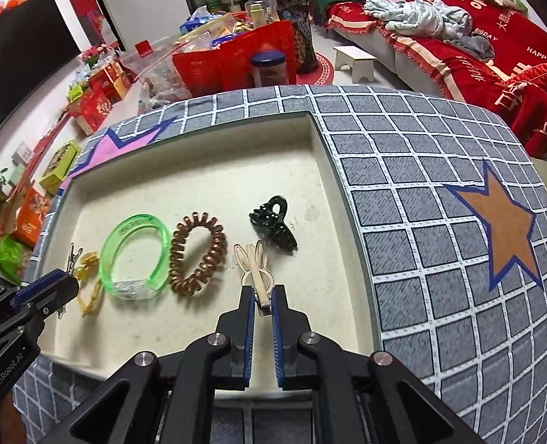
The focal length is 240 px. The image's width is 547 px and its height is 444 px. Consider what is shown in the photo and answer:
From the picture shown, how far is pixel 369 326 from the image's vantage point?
0.11 meters

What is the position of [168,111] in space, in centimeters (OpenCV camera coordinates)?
(-15.4, -16.8, 30.0)

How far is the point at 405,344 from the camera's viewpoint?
122 mm

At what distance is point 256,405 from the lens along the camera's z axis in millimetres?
114

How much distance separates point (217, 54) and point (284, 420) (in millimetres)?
658

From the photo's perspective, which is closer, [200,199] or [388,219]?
[388,219]

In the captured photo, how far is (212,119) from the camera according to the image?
0.905 feet

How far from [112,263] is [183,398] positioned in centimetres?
17.7

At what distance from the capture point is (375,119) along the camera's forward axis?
0.24m

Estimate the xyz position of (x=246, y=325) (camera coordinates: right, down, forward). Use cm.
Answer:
(-1.0, 3.9, 8.4)

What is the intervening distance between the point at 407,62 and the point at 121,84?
2.48m

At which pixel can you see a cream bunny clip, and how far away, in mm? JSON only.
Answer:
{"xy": [254, 268], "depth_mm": 143}

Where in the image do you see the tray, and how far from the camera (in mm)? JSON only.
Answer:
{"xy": [329, 190], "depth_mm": 177}

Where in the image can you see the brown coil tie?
[198, 256]

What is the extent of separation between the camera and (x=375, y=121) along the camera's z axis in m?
0.24

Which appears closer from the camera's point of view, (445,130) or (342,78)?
(445,130)

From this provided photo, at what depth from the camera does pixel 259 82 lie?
1.818 ft

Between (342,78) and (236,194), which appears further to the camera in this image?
(342,78)

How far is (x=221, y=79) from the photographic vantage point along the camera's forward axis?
519 mm

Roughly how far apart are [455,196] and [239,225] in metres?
0.20
